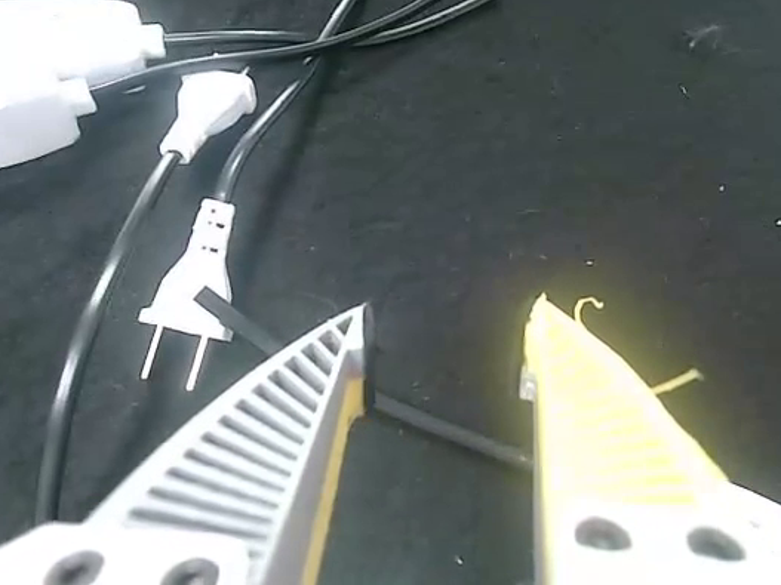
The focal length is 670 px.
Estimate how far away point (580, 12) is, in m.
0.278
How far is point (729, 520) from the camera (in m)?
0.072
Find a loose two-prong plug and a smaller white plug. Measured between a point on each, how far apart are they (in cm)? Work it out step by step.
Loose two-prong plug: pixel (190, 302), depth ≈ 18.2 cm
Smaller white plug: pixel (206, 110), depth ≈ 21.3 cm
Difference in the image plane ≈ 5.7 cm
Depth difference = 21.3 - 18.2 = 3.1 cm
Straight-line distance = sqrt(difference in the image plane^2 + depth difference^2) = sqrt(5.7^2 + 3.1^2) = 6.5 cm
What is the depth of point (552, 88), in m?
0.256
